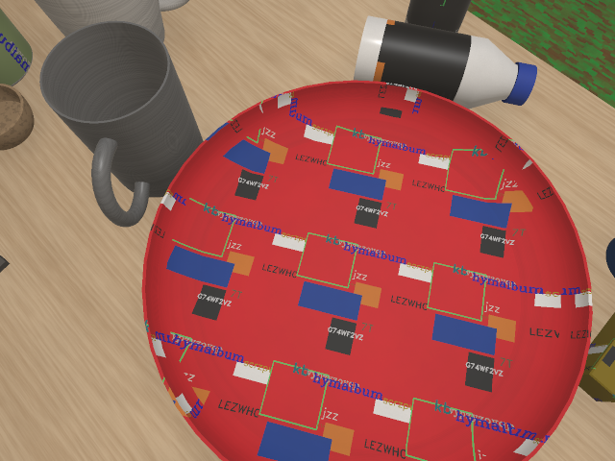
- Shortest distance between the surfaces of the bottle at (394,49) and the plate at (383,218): 0.6 centimetres
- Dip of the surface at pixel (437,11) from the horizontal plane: 90 deg
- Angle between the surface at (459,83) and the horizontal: 60 deg
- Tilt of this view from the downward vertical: 21 deg
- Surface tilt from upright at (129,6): 5 deg
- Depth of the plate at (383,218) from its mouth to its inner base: 3.1 centimetres
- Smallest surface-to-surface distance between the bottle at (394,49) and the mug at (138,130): 12.4 centimetres
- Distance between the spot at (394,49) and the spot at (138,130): 18.7 centimetres
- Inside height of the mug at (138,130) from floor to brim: 9.1 centimetres
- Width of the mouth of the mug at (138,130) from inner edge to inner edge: 7.1 centimetres
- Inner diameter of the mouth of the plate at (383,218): 27.2 centimetres
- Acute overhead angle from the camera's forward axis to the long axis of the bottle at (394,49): 76 deg
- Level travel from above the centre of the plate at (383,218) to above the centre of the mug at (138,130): 17.9 centimetres
